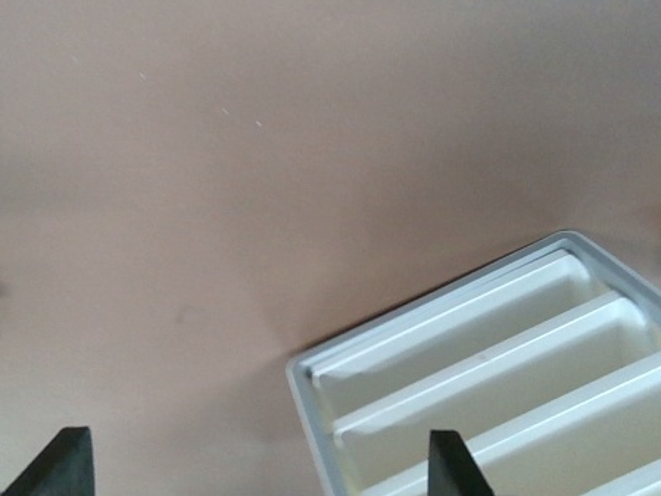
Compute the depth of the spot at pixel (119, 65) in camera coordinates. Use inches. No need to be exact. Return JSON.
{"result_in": 14}
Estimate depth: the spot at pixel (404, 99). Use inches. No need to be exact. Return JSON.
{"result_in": 17}
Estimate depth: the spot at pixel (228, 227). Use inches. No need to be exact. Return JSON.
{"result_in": 17}
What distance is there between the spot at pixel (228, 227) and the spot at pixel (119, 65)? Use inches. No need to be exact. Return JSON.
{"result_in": 6}
